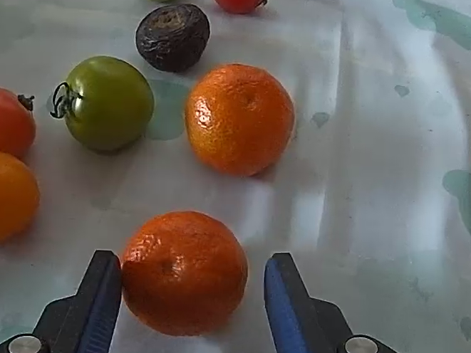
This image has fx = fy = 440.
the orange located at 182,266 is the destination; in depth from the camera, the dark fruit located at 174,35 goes closer
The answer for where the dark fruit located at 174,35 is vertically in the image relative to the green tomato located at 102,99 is up.
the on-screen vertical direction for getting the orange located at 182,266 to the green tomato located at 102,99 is up
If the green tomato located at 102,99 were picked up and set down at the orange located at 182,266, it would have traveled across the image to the right.
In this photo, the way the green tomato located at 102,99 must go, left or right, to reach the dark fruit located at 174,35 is right.
